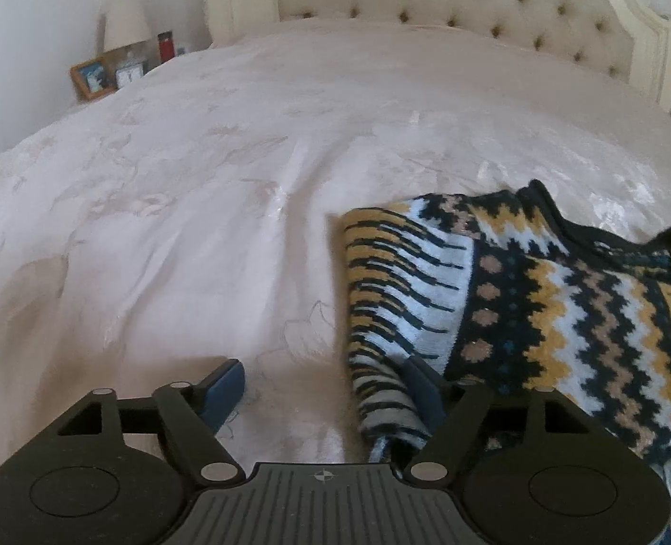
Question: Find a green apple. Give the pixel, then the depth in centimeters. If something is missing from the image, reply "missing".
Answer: missing

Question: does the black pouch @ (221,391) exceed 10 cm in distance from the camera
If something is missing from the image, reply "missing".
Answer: missing

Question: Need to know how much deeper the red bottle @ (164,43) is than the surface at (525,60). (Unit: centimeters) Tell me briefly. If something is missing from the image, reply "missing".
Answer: Roughly 30.7 cm.

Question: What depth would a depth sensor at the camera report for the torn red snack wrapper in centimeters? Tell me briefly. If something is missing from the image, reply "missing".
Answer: missing

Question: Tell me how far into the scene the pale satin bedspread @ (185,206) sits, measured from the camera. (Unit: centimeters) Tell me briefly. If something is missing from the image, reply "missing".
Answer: 20.5 cm.

